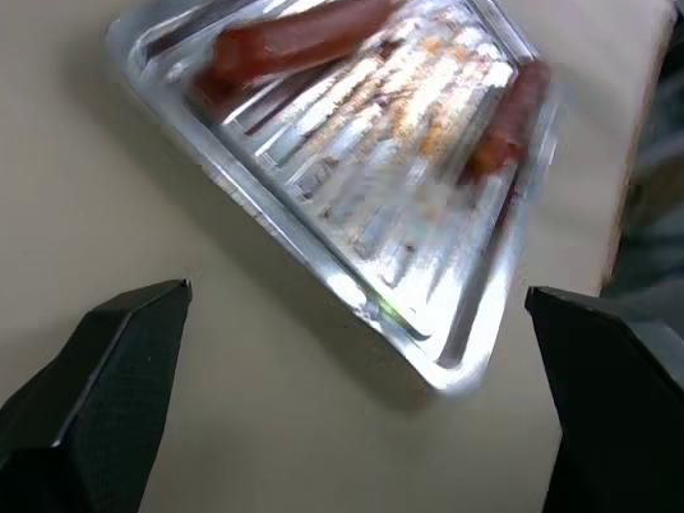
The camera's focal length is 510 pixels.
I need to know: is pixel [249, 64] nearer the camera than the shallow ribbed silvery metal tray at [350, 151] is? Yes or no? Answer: Yes
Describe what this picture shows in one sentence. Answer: A shiny ribbed metal tray holding reddish-brown sausage-like items sits on a pale surface, with two dark gripper fingers in the foreground.
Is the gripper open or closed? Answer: Open
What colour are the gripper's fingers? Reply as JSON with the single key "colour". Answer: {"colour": "black"}
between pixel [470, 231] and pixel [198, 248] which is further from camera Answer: Pixel [470, 231] is farther.
